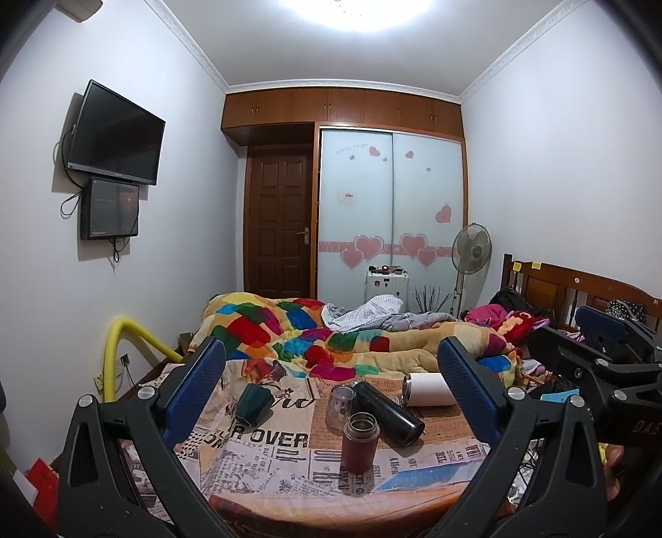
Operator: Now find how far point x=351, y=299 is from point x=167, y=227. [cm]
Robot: My estimate is 177.0 centimeters.
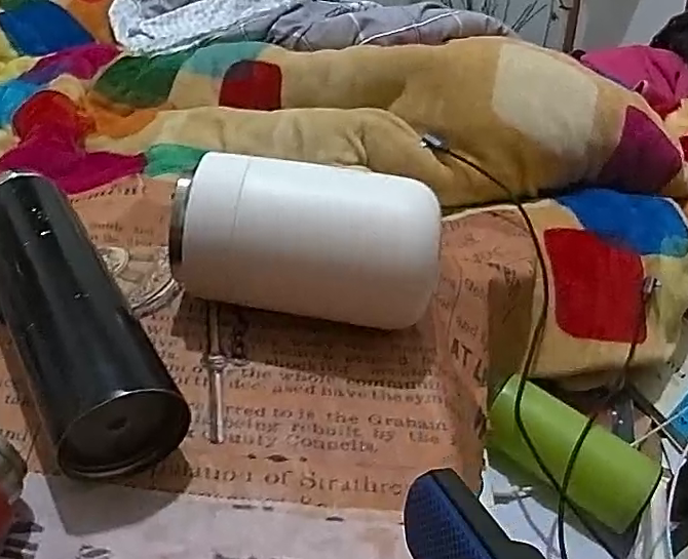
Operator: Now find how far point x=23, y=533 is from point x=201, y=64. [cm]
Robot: My estimate is 68.9 centimeters.
